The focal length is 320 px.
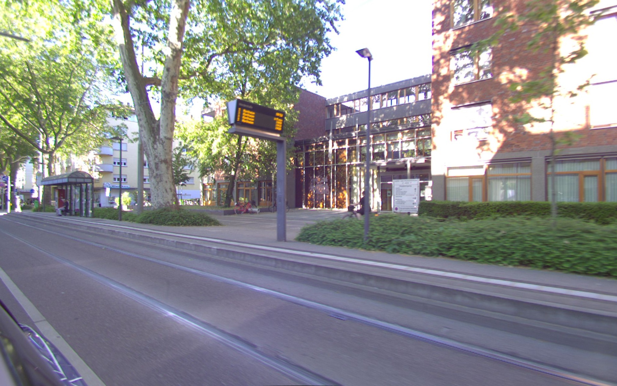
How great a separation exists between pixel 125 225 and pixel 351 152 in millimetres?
28008

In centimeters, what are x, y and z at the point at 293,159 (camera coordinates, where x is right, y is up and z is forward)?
(-109, 350, 3565)

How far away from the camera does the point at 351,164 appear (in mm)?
30958

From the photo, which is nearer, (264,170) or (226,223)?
(226,223)

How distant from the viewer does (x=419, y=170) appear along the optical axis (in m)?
24.1

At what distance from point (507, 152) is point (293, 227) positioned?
11.1 m

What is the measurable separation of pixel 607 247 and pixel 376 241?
3.92 m

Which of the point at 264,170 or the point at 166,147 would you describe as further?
the point at 264,170

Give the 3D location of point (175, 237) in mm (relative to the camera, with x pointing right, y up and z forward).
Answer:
(-3857, -1338, 9628)

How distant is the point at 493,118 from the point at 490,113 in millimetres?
313

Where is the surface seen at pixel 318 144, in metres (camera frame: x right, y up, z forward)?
(1.56, 4.84, 33.60)

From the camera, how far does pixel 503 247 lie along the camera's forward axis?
5.93 metres

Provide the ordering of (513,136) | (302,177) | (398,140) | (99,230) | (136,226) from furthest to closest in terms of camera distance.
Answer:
1. (302,177)
2. (398,140)
3. (513,136)
4. (136,226)
5. (99,230)

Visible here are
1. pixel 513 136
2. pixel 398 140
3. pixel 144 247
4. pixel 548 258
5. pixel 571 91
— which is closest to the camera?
pixel 548 258

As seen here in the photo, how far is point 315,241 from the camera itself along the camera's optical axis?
863cm

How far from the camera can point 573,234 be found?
5.50 meters

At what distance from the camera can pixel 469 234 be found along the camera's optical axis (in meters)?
6.55

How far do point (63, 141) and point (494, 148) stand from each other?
3959 cm

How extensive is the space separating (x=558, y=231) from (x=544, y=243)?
0.44 metres

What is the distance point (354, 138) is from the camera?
1211 inches

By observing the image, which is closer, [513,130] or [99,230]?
[99,230]

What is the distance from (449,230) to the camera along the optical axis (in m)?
6.66

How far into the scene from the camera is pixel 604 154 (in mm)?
13535
